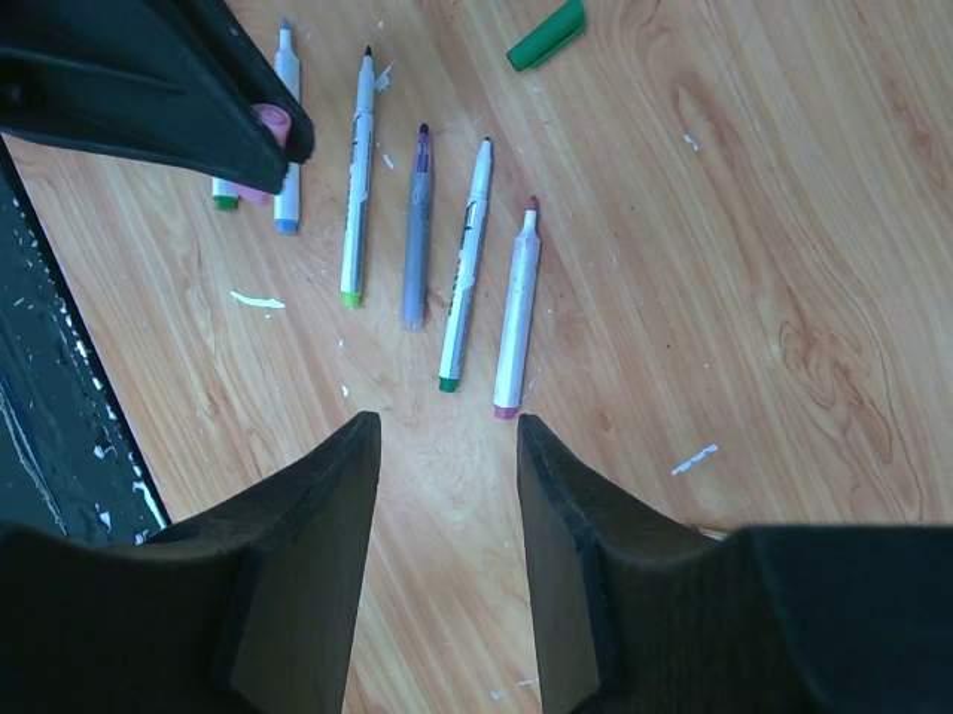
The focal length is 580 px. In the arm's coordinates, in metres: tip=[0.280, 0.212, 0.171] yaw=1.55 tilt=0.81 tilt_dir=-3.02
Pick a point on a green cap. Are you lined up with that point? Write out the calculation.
Green cap: pixel (563, 26)
Going straight down, the gripper lands at: (503, 373)
Gap right in the image: about 0.028 m
Gap up in the image: about 0.169 m
Image right, in the arm's axes = (cos(yaw), sin(yaw)) = (cos(1.55), sin(1.55)) = (0.021, 1.000)
Image up, in the arm's axes = (-sin(yaw), cos(yaw)) = (-1.000, 0.021)
Move = gap right * image right + gap up * image up = 0.028 * (0.021, 1.000) + 0.169 * (-1.000, 0.021) = (-0.168, 0.032) m
Goal = tip + move = (0.280, 0.212) + (-0.168, 0.032) = (0.112, 0.244) m
Length of the move = sqrt((-0.168)^2 + 0.032^2) = 0.171 m
Lined up (within 0.02 m)? 0.171 >= 0.02, so no
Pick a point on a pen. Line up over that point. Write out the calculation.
Pen: pixel (468, 261)
Going straight down, the gripper lands at: (503, 373)
Gap right in the image: about -0.018 m
Gap up in the image: about 0.058 m
Image right, in the arm's axes = (cos(yaw), sin(yaw)) = (cos(1.55), sin(1.55)) = (0.021, 1.000)
Image up, in the arm's axes = (-sin(yaw), cos(yaw)) = (-1.000, 0.021)
Move = gap right * image right + gap up * image up = -0.018 * (0.021, 1.000) + 0.058 * (-1.000, 0.021) = (-0.058, -0.017) m
Goal = tip + move = (0.280, 0.212) + (-0.058, -0.017) = (0.222, 0.195) m
Length of the move = sqrt((-0.058)^2 + (-0.017)^2) = 0.060 m
Lined up already (within 0.02 m)? 0.060 >= 0.02, so no
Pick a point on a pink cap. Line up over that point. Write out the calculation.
Pink cap: pixel (273, 115)
Going straight down, the gripper lands at: (503, 373)
Gap right in the image: about -0.057 m
Gap up in the image: about 0.089 m
Image right, in the arm's axes = (cos(yaw), sin(yaw)) = (cos(1.55), sin(1.55)) = (0.021, 1.000)
Image up, in the arm's axes = (-sin(yaw), cos(yaw)) = (-1.000, 0.021)
Move = gap right * image right + gap up * image up = -0.057 * (0.021, 1.000) + 0.089 * (-1.000, 0.021) = (-0.090, -0.055) m
Goal = tip + move = (0.280, 0.212) + (-0.090, -0.055) = (0.190, 0.157) m
Length of the move = sqrt((-0.090)^2 + (-0.055)^2) = 0.105 m
Lined up already (within 0.02 m)? 0.105 >= 0.02, so no
